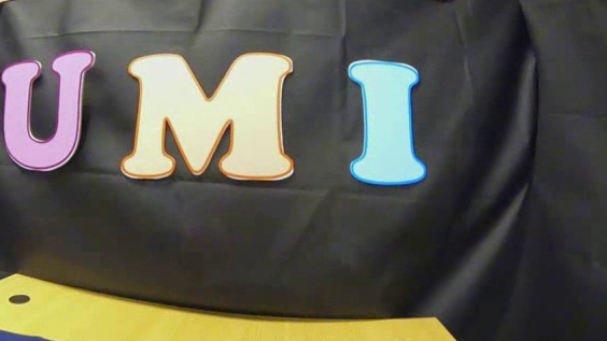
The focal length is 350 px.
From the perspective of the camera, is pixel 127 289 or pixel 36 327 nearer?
pixel 36 327

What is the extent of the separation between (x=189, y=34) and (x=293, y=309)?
70.9 cm

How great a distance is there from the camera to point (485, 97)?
2.421 ft

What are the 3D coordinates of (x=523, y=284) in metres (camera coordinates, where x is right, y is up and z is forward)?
(0.600, -0.311, 0.728)

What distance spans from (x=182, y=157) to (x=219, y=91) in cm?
16.8

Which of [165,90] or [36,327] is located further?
[165,90]

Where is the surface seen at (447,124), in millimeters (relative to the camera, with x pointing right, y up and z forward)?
(326, 121, 726)

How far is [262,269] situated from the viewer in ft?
2.197

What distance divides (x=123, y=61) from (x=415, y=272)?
83.7 centimetres

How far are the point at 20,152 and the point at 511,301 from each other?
1.300 metres

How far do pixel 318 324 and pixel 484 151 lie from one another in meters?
0.577

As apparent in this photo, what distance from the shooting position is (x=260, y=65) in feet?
2.224

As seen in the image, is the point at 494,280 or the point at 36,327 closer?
the point at 36,327

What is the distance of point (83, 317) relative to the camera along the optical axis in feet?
1.631

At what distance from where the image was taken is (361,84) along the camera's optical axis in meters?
0.707

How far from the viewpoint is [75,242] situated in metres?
0.620

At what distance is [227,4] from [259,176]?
45.2 cm

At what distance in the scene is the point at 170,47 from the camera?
26.17 inches

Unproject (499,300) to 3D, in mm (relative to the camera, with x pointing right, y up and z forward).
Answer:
(545, -366, 753)

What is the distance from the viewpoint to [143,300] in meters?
0.637

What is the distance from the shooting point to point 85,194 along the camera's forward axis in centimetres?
62.5
